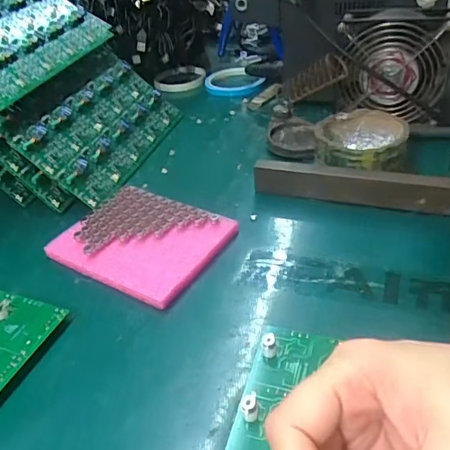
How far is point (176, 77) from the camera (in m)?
0.69
